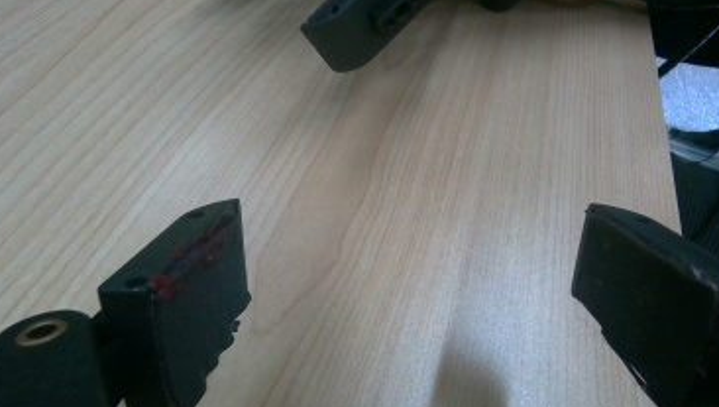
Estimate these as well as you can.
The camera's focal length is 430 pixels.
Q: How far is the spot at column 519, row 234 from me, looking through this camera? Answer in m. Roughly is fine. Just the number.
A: 0.14
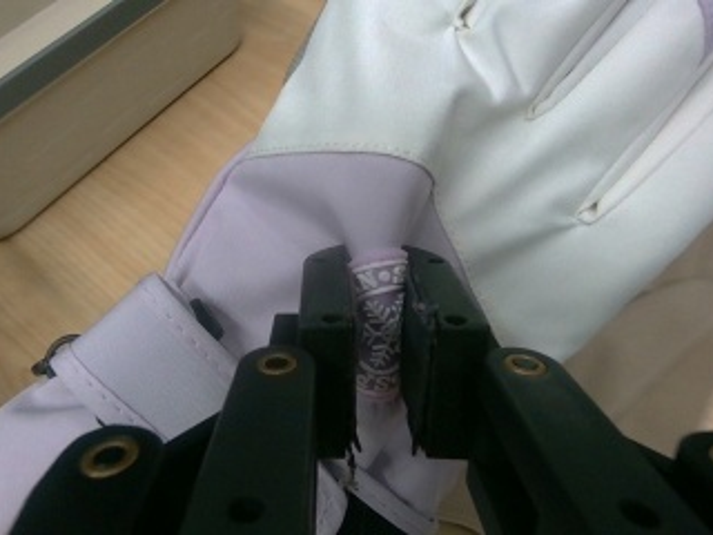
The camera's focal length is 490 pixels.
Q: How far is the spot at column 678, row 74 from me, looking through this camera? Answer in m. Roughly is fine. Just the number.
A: 0.11
